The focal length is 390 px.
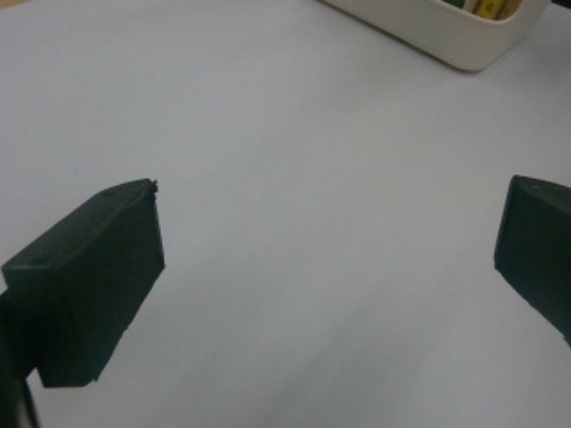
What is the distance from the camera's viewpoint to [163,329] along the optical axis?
0.185 meters

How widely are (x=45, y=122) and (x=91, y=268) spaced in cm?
25.0

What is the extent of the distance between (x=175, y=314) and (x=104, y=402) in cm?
4.5

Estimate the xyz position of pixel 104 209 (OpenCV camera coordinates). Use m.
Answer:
(-0.036, -0.001, 0.079)

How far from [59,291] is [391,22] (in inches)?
14.49

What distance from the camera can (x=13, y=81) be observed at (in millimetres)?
293

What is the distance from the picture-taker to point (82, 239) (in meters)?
0.068

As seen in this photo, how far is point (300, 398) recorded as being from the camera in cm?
16.9

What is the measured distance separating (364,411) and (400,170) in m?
0.155

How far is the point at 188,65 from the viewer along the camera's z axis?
0.321 metres

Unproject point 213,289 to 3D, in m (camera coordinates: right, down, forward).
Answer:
(-0.037, 0.039, 0.199)

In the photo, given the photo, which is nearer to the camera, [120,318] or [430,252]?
[120,318]

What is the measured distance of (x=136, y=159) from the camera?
0.252 m

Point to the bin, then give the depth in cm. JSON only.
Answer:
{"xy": [450, 34], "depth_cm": 31.4}

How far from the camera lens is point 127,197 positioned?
83mm

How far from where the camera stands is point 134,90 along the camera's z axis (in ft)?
0.971

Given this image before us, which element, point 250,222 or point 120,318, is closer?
point 120,318

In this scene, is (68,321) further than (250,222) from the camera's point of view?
No
